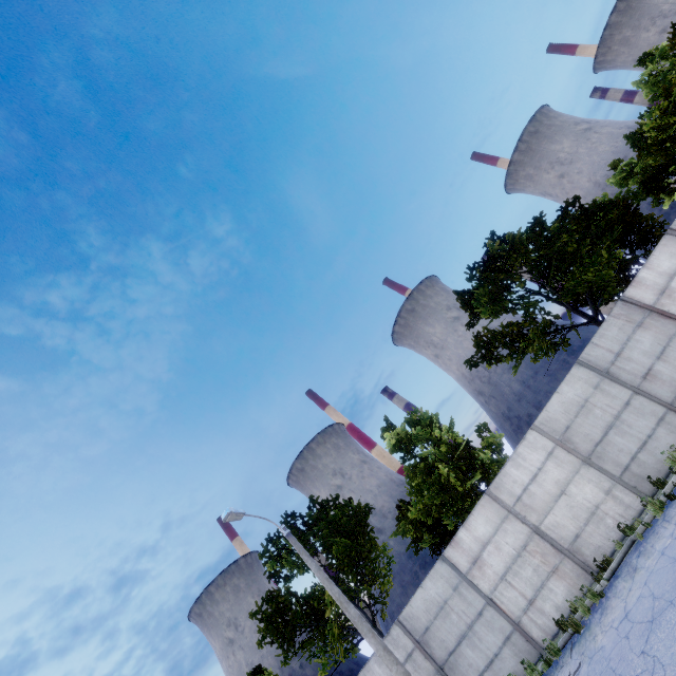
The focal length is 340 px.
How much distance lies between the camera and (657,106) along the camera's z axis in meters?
15.8

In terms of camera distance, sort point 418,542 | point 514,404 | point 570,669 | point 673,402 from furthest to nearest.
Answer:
1. point 514,404
2. point 418,542
3. point 673,402
4. point 570,669

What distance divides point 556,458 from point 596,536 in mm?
2426

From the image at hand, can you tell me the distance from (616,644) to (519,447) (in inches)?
217

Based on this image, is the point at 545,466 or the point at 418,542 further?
the point at 418,542

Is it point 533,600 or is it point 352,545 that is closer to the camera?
point 533,600

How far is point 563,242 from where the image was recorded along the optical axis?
1503cm

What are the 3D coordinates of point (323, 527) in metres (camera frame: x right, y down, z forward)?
(-0.67, 8.93, 15.92)

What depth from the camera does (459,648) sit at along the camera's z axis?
11.5 metres

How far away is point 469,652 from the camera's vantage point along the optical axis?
37.2 feet

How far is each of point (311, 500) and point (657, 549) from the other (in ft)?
48.3

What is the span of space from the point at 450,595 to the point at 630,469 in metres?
7.39

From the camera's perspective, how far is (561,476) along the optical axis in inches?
458

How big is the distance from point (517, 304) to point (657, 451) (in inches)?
314

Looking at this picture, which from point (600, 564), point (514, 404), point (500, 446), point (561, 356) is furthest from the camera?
point (514, 404)

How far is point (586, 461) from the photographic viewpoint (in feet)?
37.5

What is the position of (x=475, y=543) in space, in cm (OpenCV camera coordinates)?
(494, 736, 1211)

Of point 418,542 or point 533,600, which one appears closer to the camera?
point 533,600

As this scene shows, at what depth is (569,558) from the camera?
1091cm

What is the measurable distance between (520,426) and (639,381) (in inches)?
2930

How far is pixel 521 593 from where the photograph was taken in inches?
441

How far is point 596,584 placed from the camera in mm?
10367

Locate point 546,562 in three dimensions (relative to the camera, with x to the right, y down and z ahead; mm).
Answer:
(6890, 7414, 11164)
